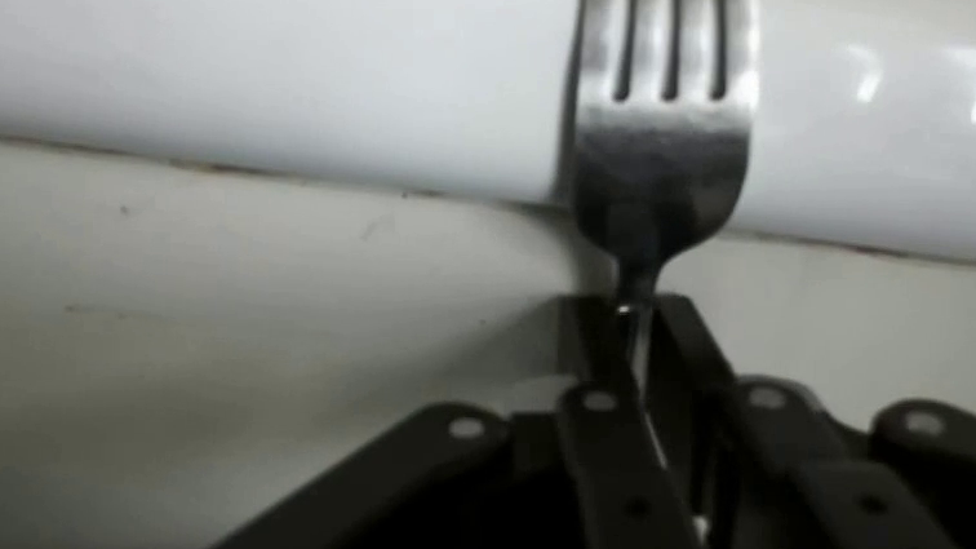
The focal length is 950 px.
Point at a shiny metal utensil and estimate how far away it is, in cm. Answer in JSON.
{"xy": [669, 16], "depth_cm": 13.5}
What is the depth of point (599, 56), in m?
0.133
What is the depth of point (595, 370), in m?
0.139
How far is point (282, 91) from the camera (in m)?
0.139
